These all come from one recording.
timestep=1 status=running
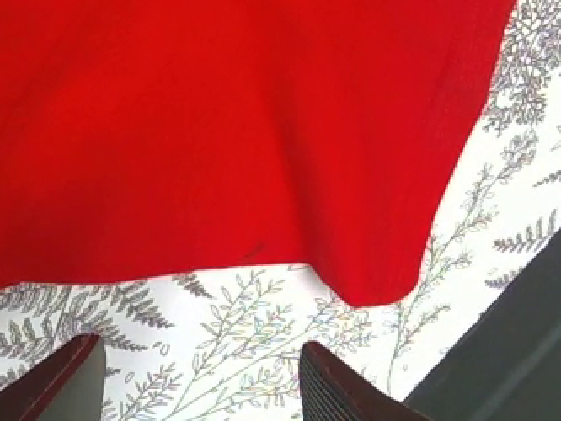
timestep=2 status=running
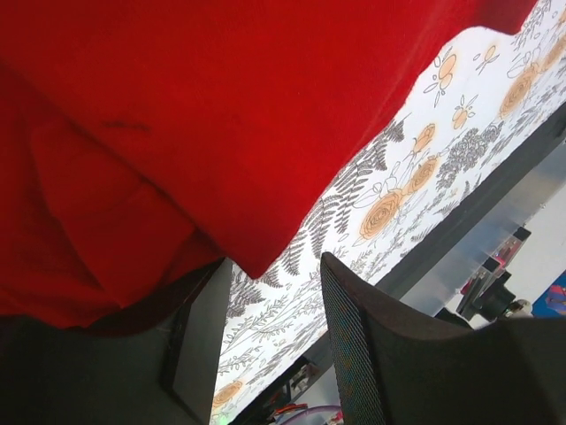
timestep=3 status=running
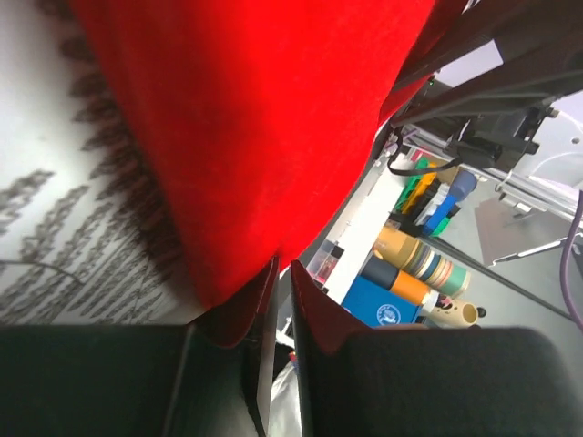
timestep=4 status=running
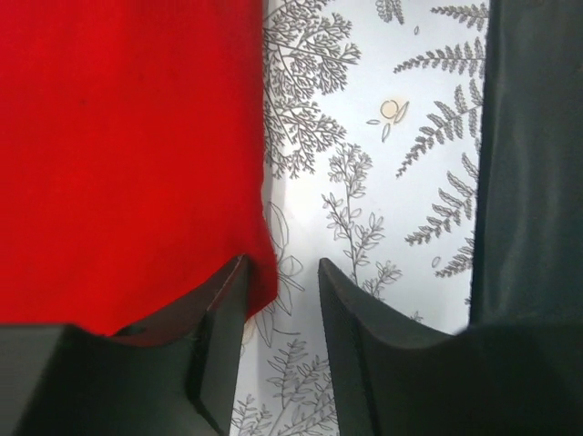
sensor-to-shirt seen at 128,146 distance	14.4cm
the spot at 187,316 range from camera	8.4cm
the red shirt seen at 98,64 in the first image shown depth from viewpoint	18.4cm
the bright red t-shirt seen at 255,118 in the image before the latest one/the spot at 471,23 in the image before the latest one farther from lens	the spot at 471,23 in the image before the latest one
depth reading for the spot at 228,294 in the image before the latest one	10.4cm
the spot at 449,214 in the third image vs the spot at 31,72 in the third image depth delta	318.0cm
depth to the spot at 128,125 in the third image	4.5cm
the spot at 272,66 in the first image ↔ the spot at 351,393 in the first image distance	12.8cm
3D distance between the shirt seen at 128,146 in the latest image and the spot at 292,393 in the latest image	12.8cm
